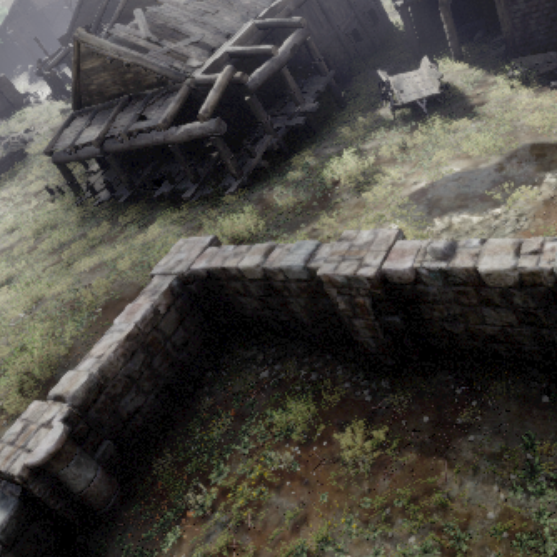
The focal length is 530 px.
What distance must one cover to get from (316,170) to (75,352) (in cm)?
914

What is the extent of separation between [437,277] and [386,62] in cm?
2093

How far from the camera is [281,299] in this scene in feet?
38.6

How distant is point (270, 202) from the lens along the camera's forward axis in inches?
695

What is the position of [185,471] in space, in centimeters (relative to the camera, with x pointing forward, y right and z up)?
(1102, -165, -349)

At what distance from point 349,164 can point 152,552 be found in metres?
11.8

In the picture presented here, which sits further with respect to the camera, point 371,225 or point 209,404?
point 371,225

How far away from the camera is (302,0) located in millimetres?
24185

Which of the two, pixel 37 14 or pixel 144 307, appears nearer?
pixel 144 307

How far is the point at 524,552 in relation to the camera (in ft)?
24.6

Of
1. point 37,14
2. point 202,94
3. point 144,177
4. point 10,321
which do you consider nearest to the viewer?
point 10,321

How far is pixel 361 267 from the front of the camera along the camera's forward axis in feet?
31.3

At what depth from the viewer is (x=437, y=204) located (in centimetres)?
1451

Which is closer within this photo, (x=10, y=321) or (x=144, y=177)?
(x=10, y=321)

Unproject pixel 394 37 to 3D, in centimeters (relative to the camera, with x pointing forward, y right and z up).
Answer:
(2830, 666, 1386)

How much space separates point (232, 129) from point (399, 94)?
6977 millimetres

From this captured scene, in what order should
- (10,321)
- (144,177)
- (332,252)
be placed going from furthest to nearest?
(144,177), (10,321), (332,252)

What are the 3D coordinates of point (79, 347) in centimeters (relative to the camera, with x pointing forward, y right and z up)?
(1560, -526, -169)

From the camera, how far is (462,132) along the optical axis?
16969 millimetres

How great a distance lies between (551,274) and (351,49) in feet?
75.0

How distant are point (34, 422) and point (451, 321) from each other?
7.86 meters

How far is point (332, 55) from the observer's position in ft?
85.0

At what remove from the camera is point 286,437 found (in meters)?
10.6
